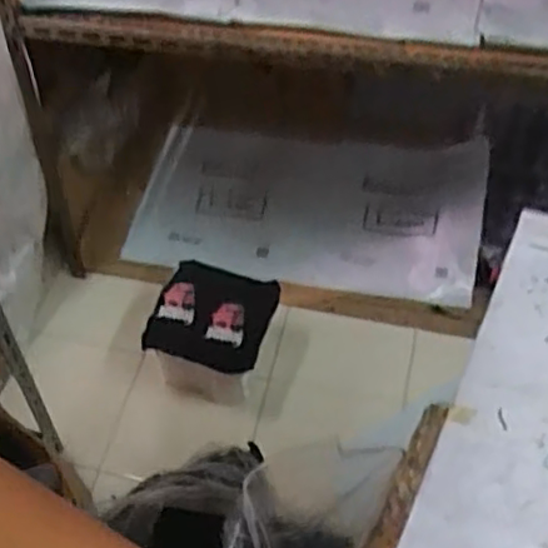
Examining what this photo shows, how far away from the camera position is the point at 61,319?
1925mm

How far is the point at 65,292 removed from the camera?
6.411ft

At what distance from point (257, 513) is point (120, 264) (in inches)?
44.66

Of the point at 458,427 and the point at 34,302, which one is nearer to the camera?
the point at 458,427

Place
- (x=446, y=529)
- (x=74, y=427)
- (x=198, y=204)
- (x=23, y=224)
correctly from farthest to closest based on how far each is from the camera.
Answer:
(x=198, y=204), (x=74, y=427), (x=23, y=224), (x=446, y=529)

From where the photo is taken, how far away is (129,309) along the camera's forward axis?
191.3 centimetres

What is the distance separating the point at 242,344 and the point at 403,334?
44.1 cm

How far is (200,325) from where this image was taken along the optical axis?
5.350 ft

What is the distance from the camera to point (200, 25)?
1.351 meters

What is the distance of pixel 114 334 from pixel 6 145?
600mm

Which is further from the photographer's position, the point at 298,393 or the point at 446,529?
the point at 298,393

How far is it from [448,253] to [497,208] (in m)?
0.228

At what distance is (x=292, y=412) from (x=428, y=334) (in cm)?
39.0

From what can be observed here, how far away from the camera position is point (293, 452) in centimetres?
88.5

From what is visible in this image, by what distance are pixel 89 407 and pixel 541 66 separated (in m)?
1.232

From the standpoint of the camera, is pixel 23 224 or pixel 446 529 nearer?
pixel 446 529

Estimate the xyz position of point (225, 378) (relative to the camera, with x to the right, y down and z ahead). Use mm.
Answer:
(-105, 229, 1643)

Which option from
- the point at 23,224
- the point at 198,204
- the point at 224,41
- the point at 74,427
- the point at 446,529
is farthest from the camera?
the point at 198,204

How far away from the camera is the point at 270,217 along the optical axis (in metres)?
2.034

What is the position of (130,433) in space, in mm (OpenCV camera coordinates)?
(-337, 376, 1748)

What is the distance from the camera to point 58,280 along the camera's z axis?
1.949m

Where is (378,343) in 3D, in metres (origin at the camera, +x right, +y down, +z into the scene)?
(0.248, 0.167, 1.829)

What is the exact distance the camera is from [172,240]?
1.976m
